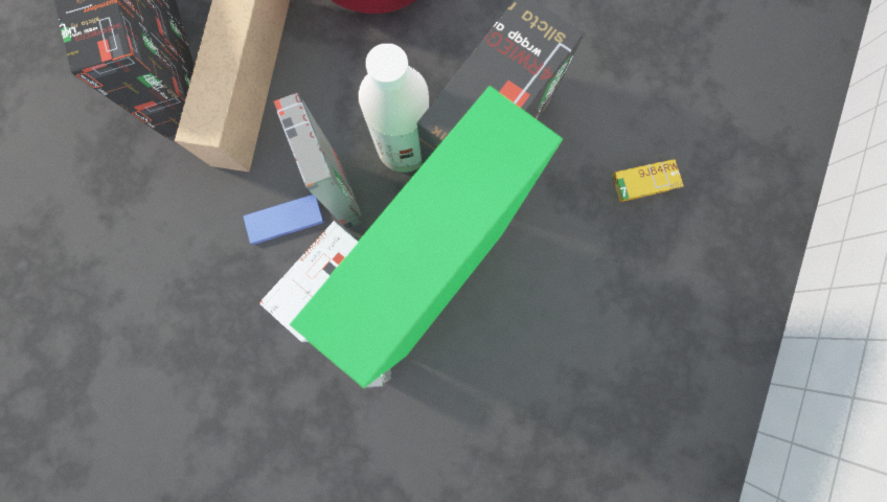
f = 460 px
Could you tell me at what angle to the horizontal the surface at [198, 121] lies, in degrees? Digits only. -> 0
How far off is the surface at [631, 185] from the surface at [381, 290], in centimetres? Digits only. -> 34.5
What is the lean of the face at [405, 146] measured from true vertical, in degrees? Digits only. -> 0
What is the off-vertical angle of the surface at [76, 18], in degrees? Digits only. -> 90
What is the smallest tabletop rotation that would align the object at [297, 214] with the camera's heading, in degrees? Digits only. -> 72
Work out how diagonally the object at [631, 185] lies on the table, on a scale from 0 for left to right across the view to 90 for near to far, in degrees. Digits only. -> 13
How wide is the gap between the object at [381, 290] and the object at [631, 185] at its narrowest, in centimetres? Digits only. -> 12.8
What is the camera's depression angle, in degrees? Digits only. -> 81
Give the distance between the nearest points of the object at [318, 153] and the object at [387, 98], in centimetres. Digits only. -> 3.9
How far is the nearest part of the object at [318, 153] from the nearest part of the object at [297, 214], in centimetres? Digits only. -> 1.6
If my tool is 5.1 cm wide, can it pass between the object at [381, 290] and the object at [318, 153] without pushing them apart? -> Yes.
